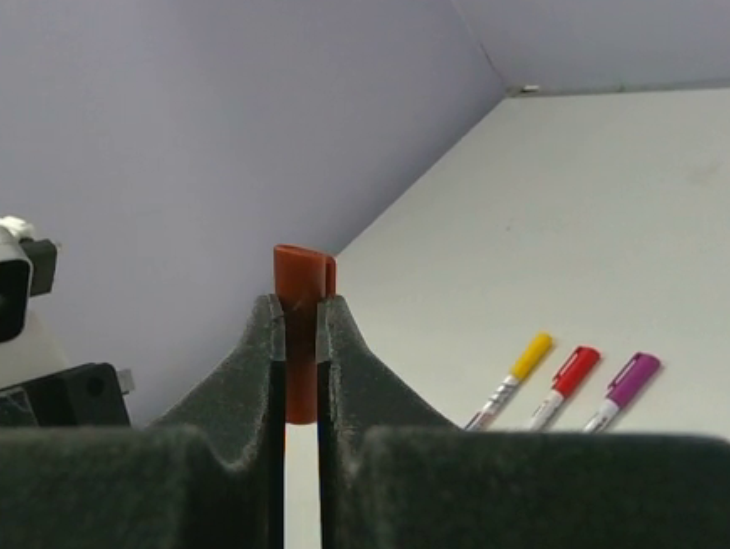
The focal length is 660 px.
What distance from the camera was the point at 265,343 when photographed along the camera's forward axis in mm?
111

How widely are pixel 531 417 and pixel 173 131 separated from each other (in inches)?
20.12

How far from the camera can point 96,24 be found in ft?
2.24

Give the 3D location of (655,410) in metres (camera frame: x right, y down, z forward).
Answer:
(0.174, 0.081, 0.415)

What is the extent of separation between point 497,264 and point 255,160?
335 millimetres

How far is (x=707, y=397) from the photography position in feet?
1.32

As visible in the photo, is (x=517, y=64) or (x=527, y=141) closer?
(x=527, y=141)

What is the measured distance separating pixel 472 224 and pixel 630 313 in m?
0.25

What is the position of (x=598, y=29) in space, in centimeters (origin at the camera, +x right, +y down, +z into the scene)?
(25.6, -27.0, 73.2)

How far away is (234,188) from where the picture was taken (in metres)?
0.79

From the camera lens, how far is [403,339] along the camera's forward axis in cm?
61.9

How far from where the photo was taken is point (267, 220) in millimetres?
819

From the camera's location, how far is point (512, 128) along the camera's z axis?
82.2 cm

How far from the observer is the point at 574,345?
19.38 inches

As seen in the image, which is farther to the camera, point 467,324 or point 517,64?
point 517,64

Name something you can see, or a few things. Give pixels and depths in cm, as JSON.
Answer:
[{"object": "red cap", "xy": [302, 314], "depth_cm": 13.1}]

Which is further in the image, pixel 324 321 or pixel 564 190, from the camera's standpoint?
pixel 564 190

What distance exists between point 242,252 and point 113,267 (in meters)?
0.16
